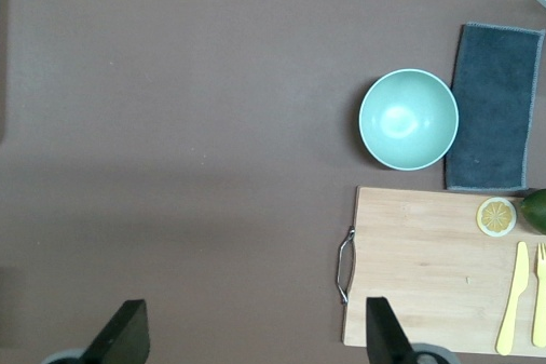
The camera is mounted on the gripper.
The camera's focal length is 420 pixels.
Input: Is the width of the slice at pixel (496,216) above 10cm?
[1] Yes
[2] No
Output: 2
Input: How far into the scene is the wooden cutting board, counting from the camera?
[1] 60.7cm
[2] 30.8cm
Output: 1
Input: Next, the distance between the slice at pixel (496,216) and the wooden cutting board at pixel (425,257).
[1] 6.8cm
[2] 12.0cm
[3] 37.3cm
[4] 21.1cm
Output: 2
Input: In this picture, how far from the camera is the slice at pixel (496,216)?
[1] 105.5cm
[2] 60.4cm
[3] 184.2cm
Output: 2
